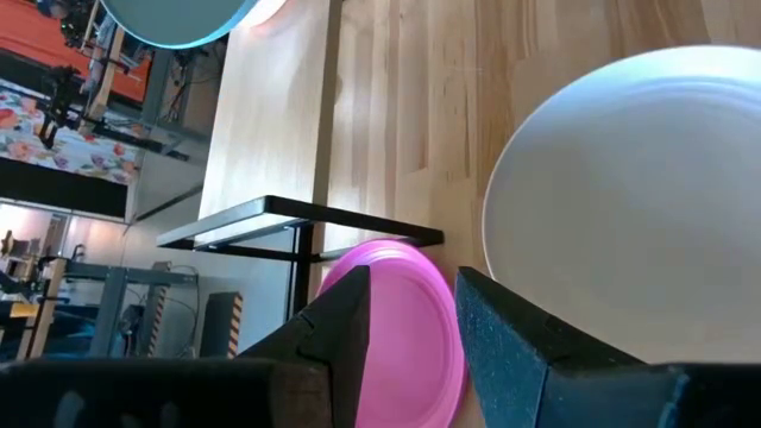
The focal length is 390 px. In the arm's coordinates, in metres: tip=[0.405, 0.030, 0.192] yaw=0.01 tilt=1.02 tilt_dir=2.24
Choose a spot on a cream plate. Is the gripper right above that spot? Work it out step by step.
Cream plate: pixel (642, 202)
Going straight down, the gripper lands at: (622, 331)
Offset right in the picture ≈ 0.029 m
Offset up in the picture ≈ 0.079 m
Picture right, in the arm's axes = (cos(yaw), sin(yaw)) = (cos(0.01), sin(0.01)) = (1.000, 0.010)
Picture up, in the arm's axes = (-sin(yaw), cos(yaw)) = (-0.010, 1.000)
Move = offset right × picture right + offset up × picture up = 0.029 × (1.000, 0.010) + 0.079 × (-0.010, 1.000) = (0.028, 0.079) m
Goal = tip + move = (0.405, 0.030) + (0.028, 0.079) = (0.433, 0.109) m
Length of the move = √(0.028² + 0.079²) = 0.084 m
Lined up (within 0.02 m)? 0.084 ≥ 0.02, so no
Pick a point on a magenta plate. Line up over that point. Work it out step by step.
Magenta plate: pixel (404, 327)
Going straight down, the gripper lands at: (622, 331)
Offset right in the picture ≈ -0.179 m
Offset up in the picture ≈ 0.019 m
Picture right, in the arm's axes = (cos(yaw), sin(yaw)) = (cos(0.01), sin(0.01)) = (1.000, 0.010)
Picture up, in the arm's axes = (-sin(yaw), cos(yaw)) = (-0.010, 1.000)
Move = offset right × picture right + offset up × picture up = -0.179 × (1.000, 0.010) + 0.019 × (-0.010, 1.000) = (-0.179, 0.017) m
Goal = tip + move = (0.405, 0.030) + (-0.179, 0.017) = (0.226, 0.047) m
Length of the move = √((-0.179)² + 0.017²) = 0.180 m
Already lined up (within 0.02 m)? 0.180 ≥ 0.02, so no
